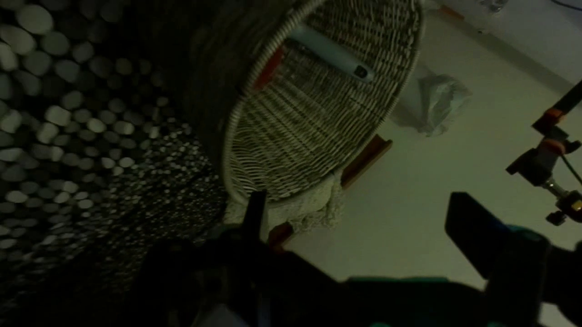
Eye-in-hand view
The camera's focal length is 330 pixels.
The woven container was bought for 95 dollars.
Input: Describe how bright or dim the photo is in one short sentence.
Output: The photo is dim, with much of the scene in deep shadow.
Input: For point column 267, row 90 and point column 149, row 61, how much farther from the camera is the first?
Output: Close to 9.2 centimetres.
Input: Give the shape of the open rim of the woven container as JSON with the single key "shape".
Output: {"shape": "round"}
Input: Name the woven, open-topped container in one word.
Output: Basket
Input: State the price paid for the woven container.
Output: 95 dollars
